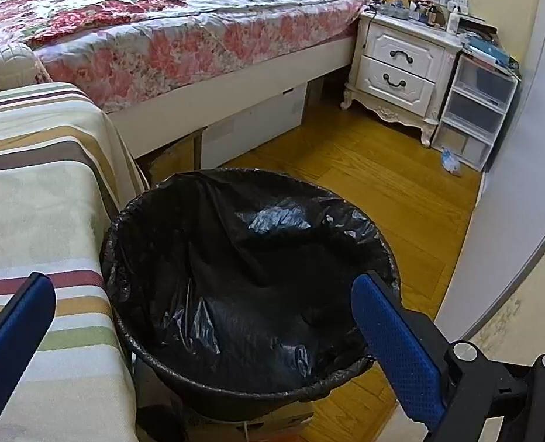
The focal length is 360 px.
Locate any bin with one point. (251, 283)
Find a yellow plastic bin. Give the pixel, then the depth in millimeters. not in the image
